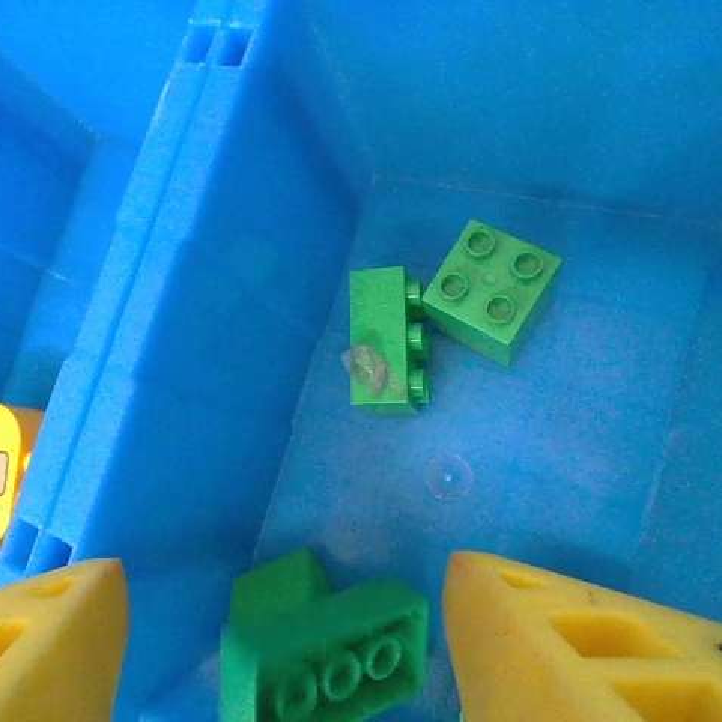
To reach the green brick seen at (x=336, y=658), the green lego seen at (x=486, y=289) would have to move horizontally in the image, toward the left.
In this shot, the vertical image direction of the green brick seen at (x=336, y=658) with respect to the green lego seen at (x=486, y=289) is down.
